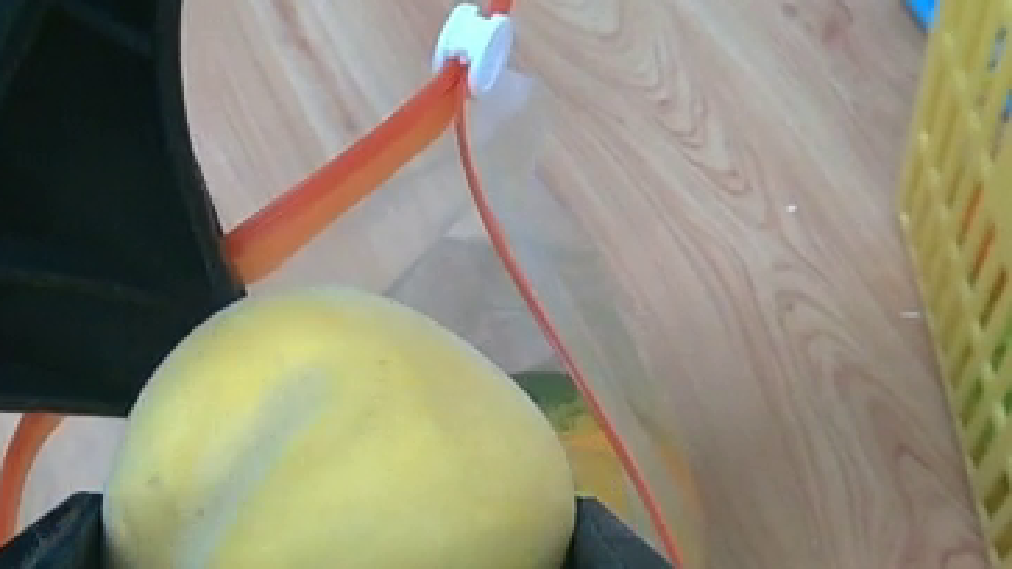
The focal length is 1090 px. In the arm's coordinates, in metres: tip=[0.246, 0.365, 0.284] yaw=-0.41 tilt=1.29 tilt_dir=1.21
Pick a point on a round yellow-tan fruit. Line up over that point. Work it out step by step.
Round yellow-tan fruit: at (341, 503)
Spot straight below the gripper: (338, 526)
Error right in the picture: about 0.006 m
Error up in the picture: about -0.005 m (measured in the arm's xy plane; from this camera angle, the point appears above the landing spot)
Picture right, in the arm's axes = (cos(yaw), sin(yaw)) = (cos(-0.41), sin(-0.41)) = (0.917, -0.399)
Picture up, in the arm's axes = (-sin(yaw), cos(yaw)) = (0.399, 0.917)
Move = error right * picture right + error up * picture up = 0.006 * (0.917, -0.399) + (-0.005) * (0.399, 0.917) = (0.004, -0.007) m
New position = tip + move = (0.246, 0.365) + (0.004, -0.007) = (0.250, 0.358) m
Distance to move = sqrt(0.004^2 + (-0.007)^2) = 0.008 m
Lined up before moving (within 0.02 m)? 0.008 < 0.02, so yes
